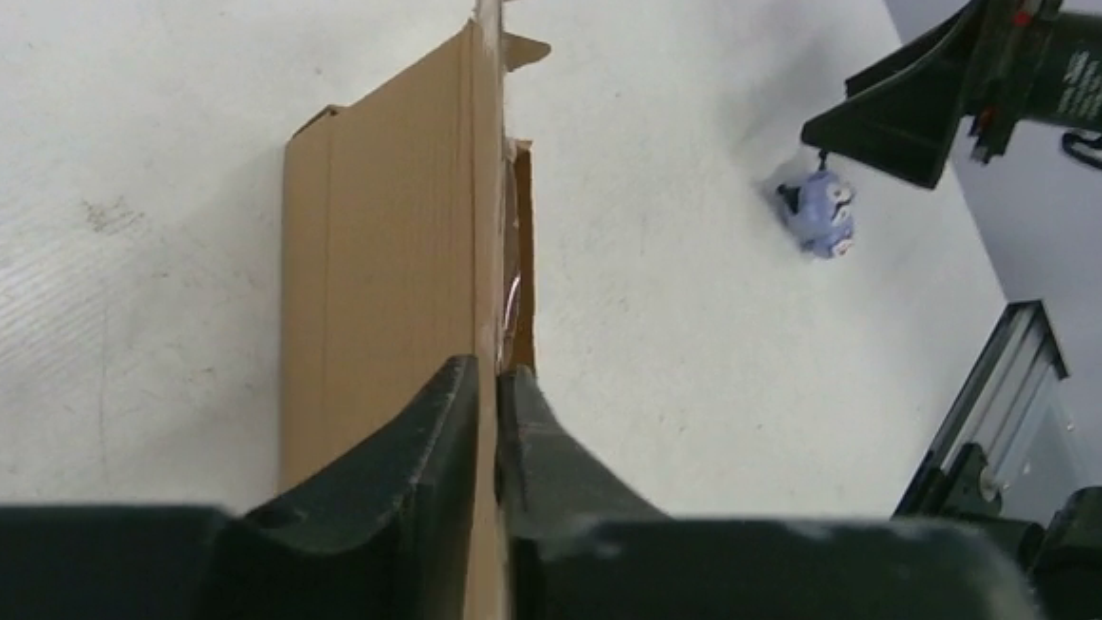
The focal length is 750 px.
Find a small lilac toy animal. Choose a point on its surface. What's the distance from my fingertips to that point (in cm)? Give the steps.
Where the fingertips would meet: at (487, 380), depth ≈ 14.9 cm
Small lilac toy animal: at (814, 204), depth ≈ 49.0 cm
Ahead = object depth - fingertip depth = 49.0 - 14.9 = 34.1 cm
Right of the fingertips ≈ 20.3 cm
Down from the fingertips ≈ -7.6 cm
Total distance = sqrt(ahead^2 + right^2 + down^2) = sqrt(34.1^2 + 20.3^2 + (-7.6)^2) = 40.4 cm
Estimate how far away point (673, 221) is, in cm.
44.7
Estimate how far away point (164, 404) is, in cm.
27.6
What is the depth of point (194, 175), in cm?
29.2
